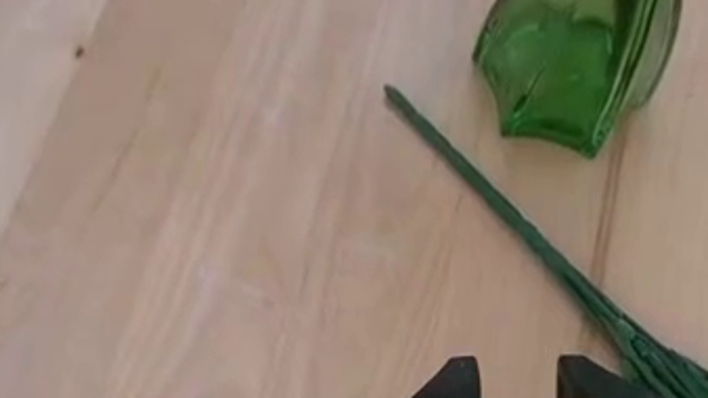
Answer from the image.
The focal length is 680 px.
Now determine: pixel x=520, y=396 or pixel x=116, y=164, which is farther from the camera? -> That's pixel x=116, y=164.
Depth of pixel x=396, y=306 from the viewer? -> Looks like 21.9 cm.
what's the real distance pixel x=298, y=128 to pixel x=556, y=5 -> About 9.5 cm.
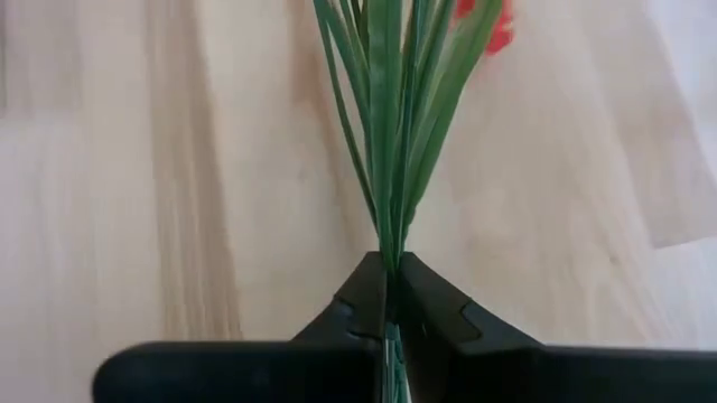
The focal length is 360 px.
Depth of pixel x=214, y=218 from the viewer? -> Looks like 13.7 cm.
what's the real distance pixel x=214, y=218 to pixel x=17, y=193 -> About 6.8 cm.
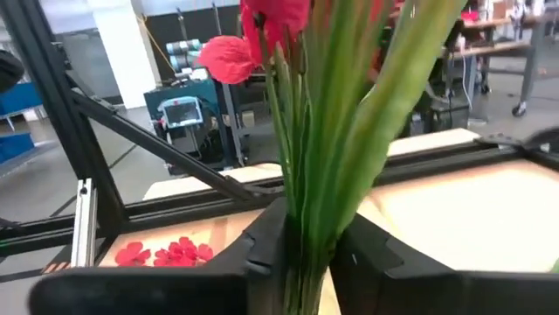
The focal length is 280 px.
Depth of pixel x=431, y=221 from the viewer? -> Looks like 38.1 cm.
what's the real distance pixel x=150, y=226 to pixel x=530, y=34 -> About 374.7 cm.
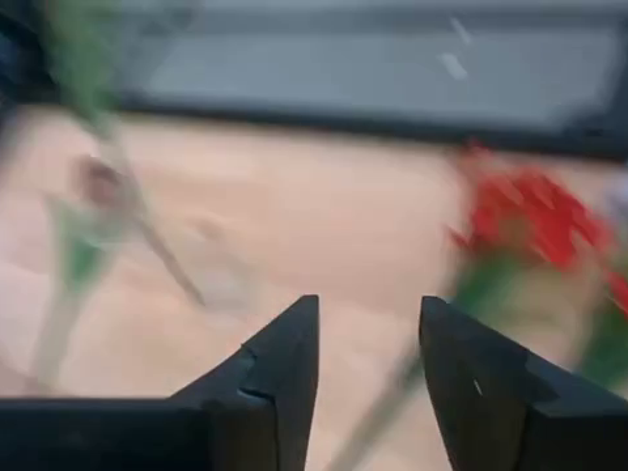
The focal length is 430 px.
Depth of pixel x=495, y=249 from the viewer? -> Looks like 30.8 cm.
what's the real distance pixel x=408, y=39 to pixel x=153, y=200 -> About 31.3 cm.
